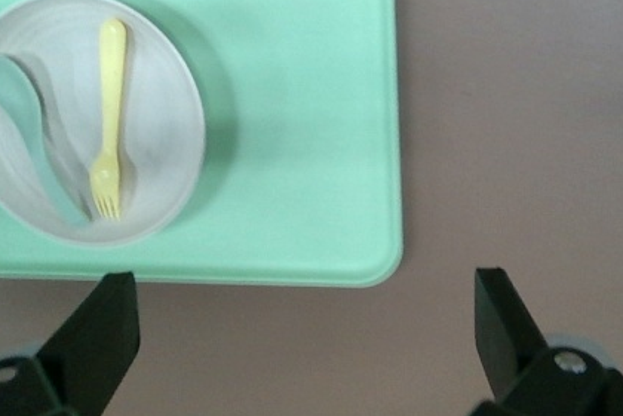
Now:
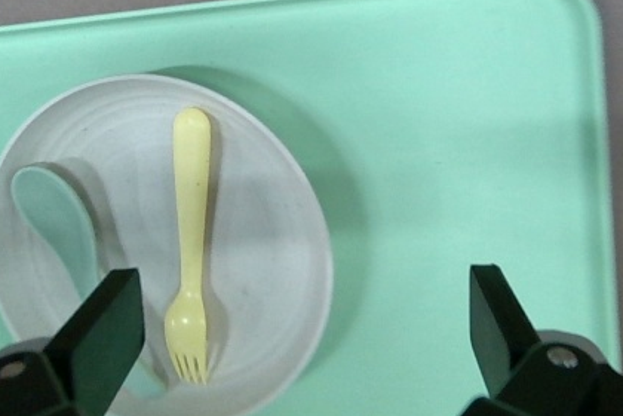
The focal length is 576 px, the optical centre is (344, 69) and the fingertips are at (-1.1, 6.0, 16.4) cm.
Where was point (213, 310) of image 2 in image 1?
[125, 166]
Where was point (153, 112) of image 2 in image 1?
[85, 20]
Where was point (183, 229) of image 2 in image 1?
[104, 106]
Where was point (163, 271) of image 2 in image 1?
[90, 137]
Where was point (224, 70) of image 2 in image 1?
out of view
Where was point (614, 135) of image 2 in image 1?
[402, 50]
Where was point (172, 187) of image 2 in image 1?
[98, 76]
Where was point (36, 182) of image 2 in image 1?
out of view
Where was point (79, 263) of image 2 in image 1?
[29, 130]
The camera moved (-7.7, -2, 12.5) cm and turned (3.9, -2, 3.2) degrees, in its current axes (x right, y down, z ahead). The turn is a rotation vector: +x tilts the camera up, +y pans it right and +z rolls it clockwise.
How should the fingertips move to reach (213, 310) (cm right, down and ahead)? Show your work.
In image 1: (125, 166)
Lens distortion: small
Corrected for the turn = (125, 166) rotated by (-3.9, 2, -3.2) degrees = (152, 217)
Shift in y = 217 - 310 = -93 px
Pixels from centre = 217 - 69 = 148 px
Depth = (focal length · move down - pixels from centre · move ahead) / shift = (576 · (-2) - 148 · 12.5) / (-93) = (-1152 - 1850) / (-93) = -3002 / (-93) = 32.3 cm
Right of the camera = (x - centre x) · depth / focal length = (213 - 344) · 32.3 / 576 = -7.3 cm
Down from the camera = (y - centre y) · depth / focal length = (310 - 69) · 32.3 / 576 = 13.5 cm
From the fingertips = (right, down, depth) - fingertips = (-7.3, 13.5, 32.3) - (-1.1, 6.0, 16.4) = (-6.2, 7.5, 15.9) cm
Between the fingers? no
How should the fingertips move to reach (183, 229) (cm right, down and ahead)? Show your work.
In image 1: (104, 106)
Lens distortion: small
Corrected for the turn = (104, 106) rotated by (-3.9, 2, -3.2) degrees = (129, 158)
Shift in y = 158 - 229 = -71 px
Pixels from centre = 158 - 69 = 89 px
Depth = (focal length · move down - pixels from centre · move ahead) / shift = (576 · (-2) - 89 · 12.5) / (-71) = (-1152 - 1112.5) / (-71) = -2264.5 / (-71) = 31.9 cm
Right of the camera = (x - centre x) · depth / focal length = (183 - 344) · 31.9 / 576 = -8.9 cm
Down from the camera = (y - centre y) · depth / focal length = (229 - 69) · 31.9 / 576 = 8.9 cm
From the fingertips = (right, down, depth) - fingertips = (-8.9, 8.9, 31.9) - (-1.1, 6.0, 16.4) = (-7.8, 2.9, 15.5) cm
Between the fingers? no
